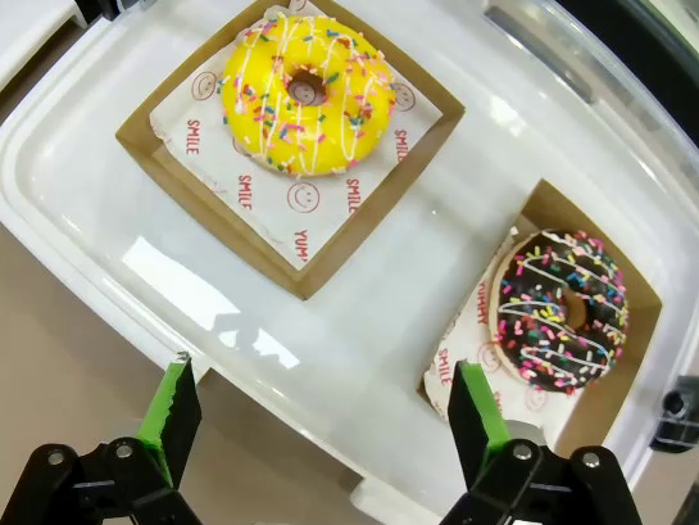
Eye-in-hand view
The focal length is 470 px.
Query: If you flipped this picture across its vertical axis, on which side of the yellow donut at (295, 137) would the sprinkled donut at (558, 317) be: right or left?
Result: Left.
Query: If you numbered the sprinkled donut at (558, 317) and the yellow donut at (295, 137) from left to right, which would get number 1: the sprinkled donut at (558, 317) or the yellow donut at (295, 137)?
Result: The yellow donut.
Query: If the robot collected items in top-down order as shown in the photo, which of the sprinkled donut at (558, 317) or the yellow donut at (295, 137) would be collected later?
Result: The sprinkled donut.
